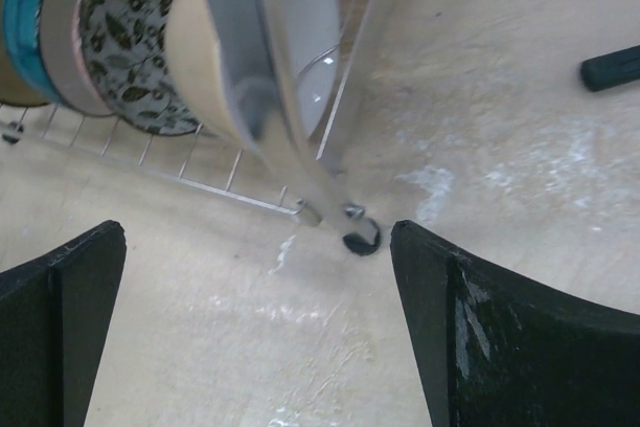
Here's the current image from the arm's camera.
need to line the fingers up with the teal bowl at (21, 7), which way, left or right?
The side of the gripper that the teal bowl is on is the left.
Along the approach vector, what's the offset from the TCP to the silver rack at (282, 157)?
The forward offset of the silver rack at (282, 157) from the gripper's fingertips along the gripper's axis is 3.3cm.
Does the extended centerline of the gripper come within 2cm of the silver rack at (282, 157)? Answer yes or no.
yes
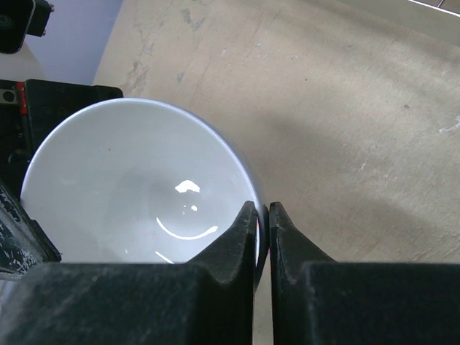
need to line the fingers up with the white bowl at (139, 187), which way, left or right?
The side of the gripper that the white bowl is on is the left.
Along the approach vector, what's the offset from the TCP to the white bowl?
The forward offset of the white bowl from the gripper's fingertips along the gripper's axis is 2.0cm.
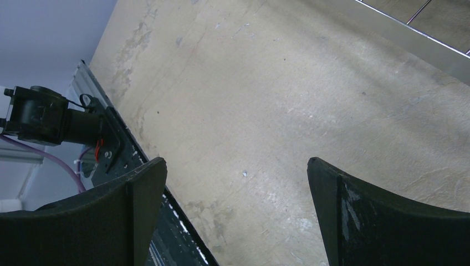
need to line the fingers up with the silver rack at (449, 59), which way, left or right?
The side of the gripper that the silver rack is on is the right.
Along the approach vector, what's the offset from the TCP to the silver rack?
The forward offset of the silver rack from the gripper's fingertips along the gripper's axis is 6.8cm.
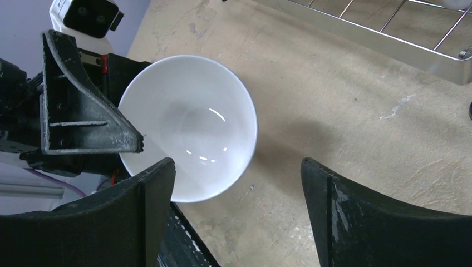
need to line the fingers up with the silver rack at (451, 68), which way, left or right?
The side of the gripper that the silver rack is on is the right.
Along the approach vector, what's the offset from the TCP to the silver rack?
The forward offset of the silver rack from the gripper's fingertips along the gripper's axis is 2.3cm.
